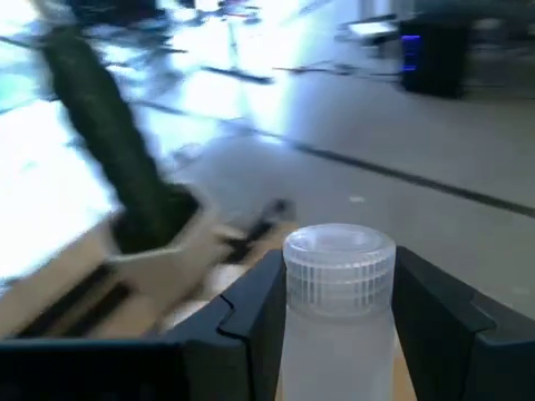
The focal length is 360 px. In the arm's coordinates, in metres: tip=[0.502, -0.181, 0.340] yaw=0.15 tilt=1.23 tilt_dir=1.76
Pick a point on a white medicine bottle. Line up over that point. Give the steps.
White medicine bottle: at (338, 318)
Where the gripper would land: (340, 262)
Error right in the picture ≈ -0.002 m
Error up in the picture ≈ -0.019 m
Picture right, in the arm's axes = (cos(yaw), sin(yaw)) = (cos(0.15), sin(0.15)) = (0.989, 0.149)
Picture up, in the arm's axes = (-sin(yaw), cos(yaw)) = (-0.149, 0.989)
Move = error right × picture right + error up × picture up = -0.002 × (0.989, 0.149) + (-0.019) × (-0.149, 0.989) = (0.001, -0.019) m
New position = tip + move = (0.502, -0.181) + (0.001, -0.019) = (0.503, -0.200) m
Length of the move = √(0.001² + (-0.019)²) = 0.019 m
Already lined up (within 0.02 m)? 0.019 < 0.02, so yes
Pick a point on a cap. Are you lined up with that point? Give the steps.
Cap: at (338, 273)
Where the gripper would land: (340, 262)
Error right in the picture ≈ -0.001 m
Error up in the picture ≈ -0.014 m
Picture right, in the arm's axes = (cos(yaw), sin(yaw)) = (cos(0.15), sin(0.15)) = (0.989, 0.149)
Picture up, in the arm's axes = (-sin(yaw), cos(yaw)) = (-0.149, 0.989)
Move = error right × picture right + error up × picture up = -0.001 × (0.989, 0.149) + (-0.014) × (-0.149, 0.989) = (0.001, -0.014) m
New position = tip + move = (0.502, -0.181) + (0.001, -0.014) = (0.503, -0.195) m
Length of the move = √(0.001² + (-0.014)²) = 0.014 m
Lined up (within 0.02 m)? 0.014 < 0.02, so yes
